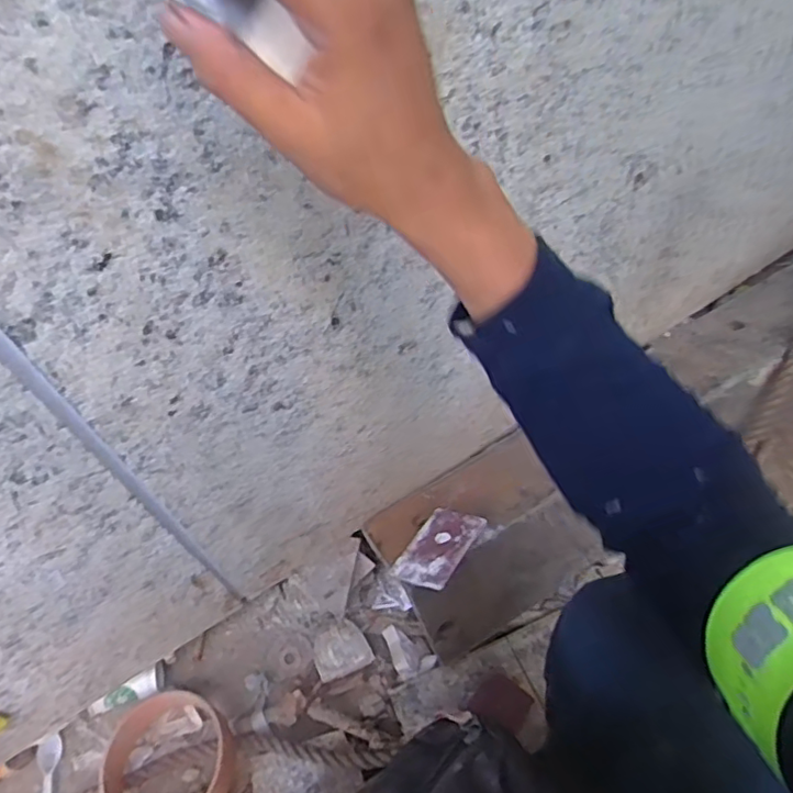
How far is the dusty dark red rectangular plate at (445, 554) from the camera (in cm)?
78.8
